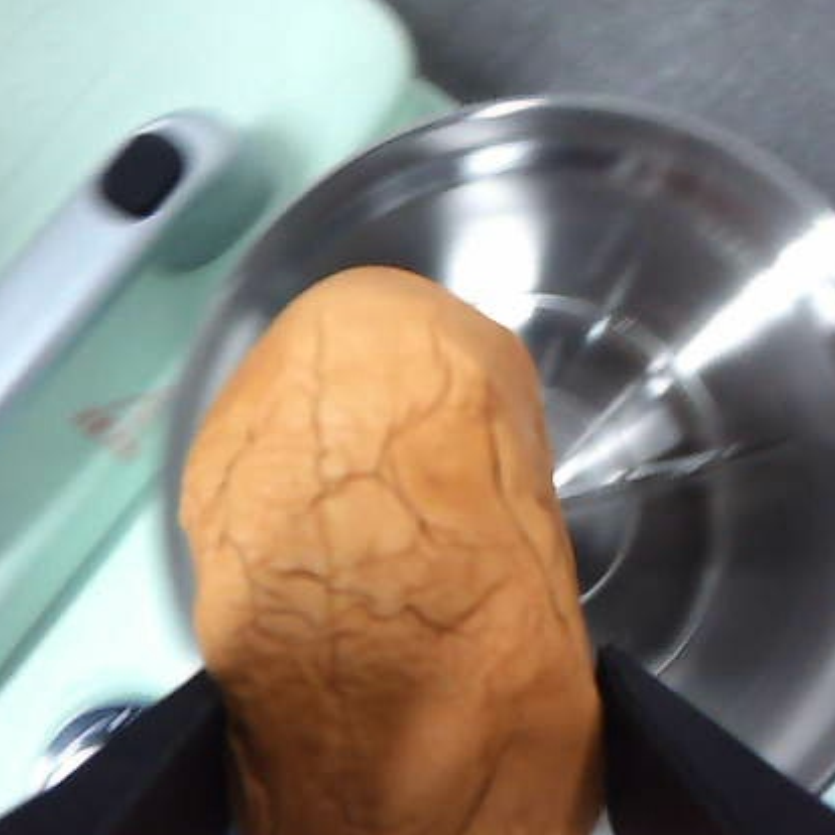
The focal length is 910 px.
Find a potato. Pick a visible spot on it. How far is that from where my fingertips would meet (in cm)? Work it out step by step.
Where the fingertips would meet: pixel (422, 681), depth ≈ 12.3 cm
Potato: pixel (388, 618), depth ≈ 10.4 cm
Ahead = object depth - fingertip depth = 10.4 - 12.3 = -1.9 cm
Right of the fingertips ≈ -0.4 cm
Down from the fingertips ≈ -1.2 cm
Distance = √(ahead² + right² + down²) = √((-1.9)² + (-0.4)² + (-1.2)²) = 2.3 cm
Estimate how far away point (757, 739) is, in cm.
18.7
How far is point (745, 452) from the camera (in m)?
0.217
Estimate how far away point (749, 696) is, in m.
0.195
